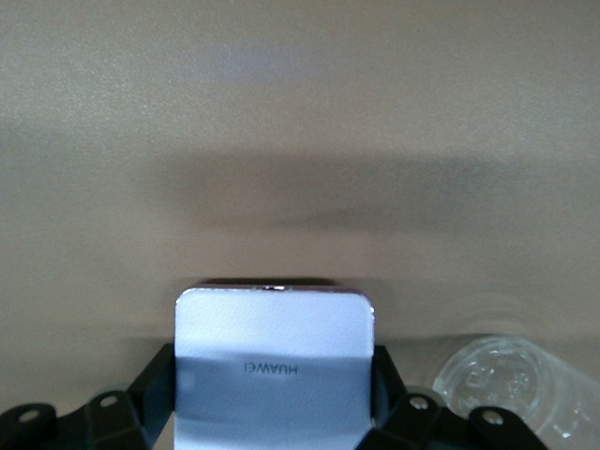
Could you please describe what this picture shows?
A pale lavender Huawei phone sits between two black gripper fingers over a plain greyish-beige surface, with a clear, transparent cup-like object at the lower right.
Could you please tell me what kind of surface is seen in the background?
A plain, smooth greyish-beige surface
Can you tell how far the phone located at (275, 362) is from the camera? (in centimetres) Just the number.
13.0
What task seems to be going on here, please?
Gripping or handling a phone
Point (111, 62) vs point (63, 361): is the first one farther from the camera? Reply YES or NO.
NO.
